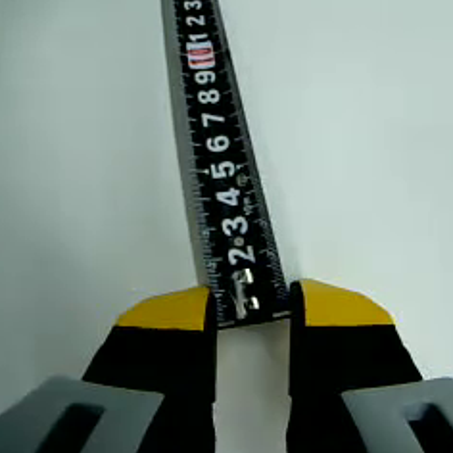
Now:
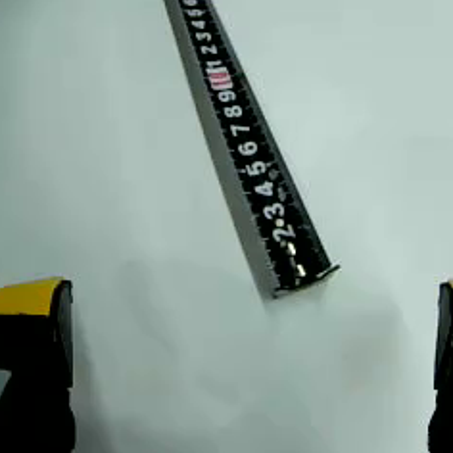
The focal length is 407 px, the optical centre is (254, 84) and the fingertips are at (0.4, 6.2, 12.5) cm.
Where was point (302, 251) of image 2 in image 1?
[260, 282]
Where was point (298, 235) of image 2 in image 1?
[258, 261]
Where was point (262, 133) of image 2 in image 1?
[237, 126]
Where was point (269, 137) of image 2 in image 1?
[245, 132]
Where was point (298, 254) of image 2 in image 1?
[255, 284]
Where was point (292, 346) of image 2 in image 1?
[229, 386]
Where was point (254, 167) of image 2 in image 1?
[220, 168]
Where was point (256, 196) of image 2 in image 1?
[216, 205]
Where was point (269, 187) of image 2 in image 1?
[234, 195]
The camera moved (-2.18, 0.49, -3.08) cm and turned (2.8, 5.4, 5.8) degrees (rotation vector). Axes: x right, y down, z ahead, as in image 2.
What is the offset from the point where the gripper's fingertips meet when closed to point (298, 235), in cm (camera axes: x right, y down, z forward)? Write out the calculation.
Same point in image 1: (258, 261)
Lens distortion: large, but it mostly cancels out here
Corrected for the turn = (258, 261) rotated by (-2.8, -5.4, -5.8) degrees = (239, 286)
Parallax in x = 239 - 298 = -59 px
Pixels from centre = 239 - 254 = -15 px
Depth = (focal length * move right - pixels from centre * move ahead) / parallax = (407 * (-2.18) - (-15) * (-3.08)) / (-59) = (-887.26 - 46.2) / (-59) = -933.46 / (-59) = 15.8 cm
Right of the camera ≈ 1.8 cm
Down from the camera ≈ 6.2 cm
Offset = (right, down, depth) - fingertips = (1.8, 6.2, 15.8) - (0.4, 6.2, 12.5) = (1.4, 0.0, 3.3) cm
Would closing now pinch that exact spot? no
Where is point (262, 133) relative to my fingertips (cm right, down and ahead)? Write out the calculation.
Same point in image 1: (237, 126)
Lens distortion: small
Corrected for the turn = (237, 126) rotated by (-2.8, -5.4, -5.8) degrees = (204, 150)
Parallax in x = 204 - 262 = -58 px
Pixels from centre = 204 - 254 = -50 px
Depth = (focal length * move right - pixels from centre * move ahead) / parallax = (407 * (-2.18) - (-50) * (-3.08)) / (-58) = (-887.26 - 154) / (-58) = -1041.26 / (-58) = 18.0 cm
Right of the camera = (x - centre x) * depth / focal length = (262 - 254) * 18.0 / 407 = 0.4 cm
Down from the camera = (y - centre y) * depth / focal length = (133 - 84) * 18.0 / 407 = 2.2 cm
Offset = (right, down, depth) - fingertips = (0.4, 2.2, 18.0) - (0.4, 6.2, 12.5) = (0.0, -4.0, 5.5) cm
Would closing now pinch that exact spot? no
